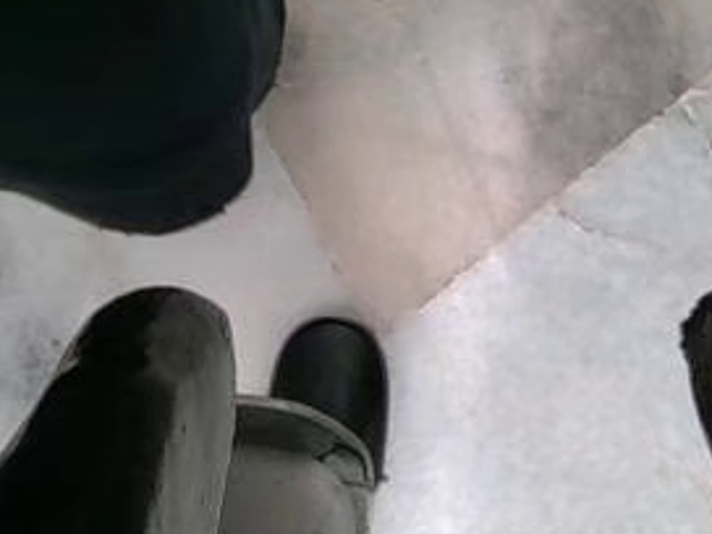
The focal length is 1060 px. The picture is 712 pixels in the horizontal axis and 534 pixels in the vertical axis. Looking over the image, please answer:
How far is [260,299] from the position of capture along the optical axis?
644 millimetres

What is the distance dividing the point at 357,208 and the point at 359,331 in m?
0.074

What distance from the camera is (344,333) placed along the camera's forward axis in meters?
0.634

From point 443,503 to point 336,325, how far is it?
0.127m

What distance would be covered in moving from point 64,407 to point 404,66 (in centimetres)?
57.7

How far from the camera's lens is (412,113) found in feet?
2.095

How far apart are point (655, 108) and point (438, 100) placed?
0.426ft

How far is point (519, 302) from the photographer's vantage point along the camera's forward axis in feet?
2.109

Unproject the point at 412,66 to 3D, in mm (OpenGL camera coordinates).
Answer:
(33, 120, -638)

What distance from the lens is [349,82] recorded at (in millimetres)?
639

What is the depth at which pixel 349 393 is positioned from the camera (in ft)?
2.035

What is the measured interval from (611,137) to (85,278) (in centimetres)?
33.1

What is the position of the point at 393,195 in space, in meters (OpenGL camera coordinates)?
(0.022, 0.043, -0.641)

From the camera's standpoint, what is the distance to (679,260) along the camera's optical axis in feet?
2.103

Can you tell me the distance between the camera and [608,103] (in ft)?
2.091

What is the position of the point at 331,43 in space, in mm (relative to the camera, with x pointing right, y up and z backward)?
(-16, 135, -638)

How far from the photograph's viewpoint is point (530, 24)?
2.085 ft
